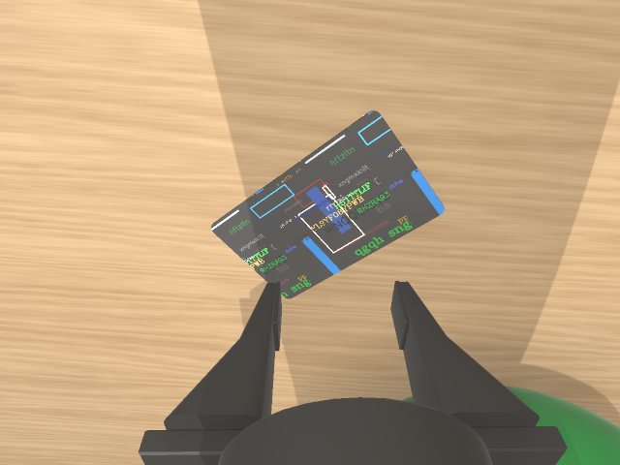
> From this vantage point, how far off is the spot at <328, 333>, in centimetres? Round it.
22cm
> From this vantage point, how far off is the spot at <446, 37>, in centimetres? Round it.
13cm
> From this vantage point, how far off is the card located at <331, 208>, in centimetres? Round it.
17cm
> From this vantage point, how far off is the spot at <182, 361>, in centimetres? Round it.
23cm
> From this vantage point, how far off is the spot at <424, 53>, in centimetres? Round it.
14cm
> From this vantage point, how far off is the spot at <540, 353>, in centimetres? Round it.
22cm
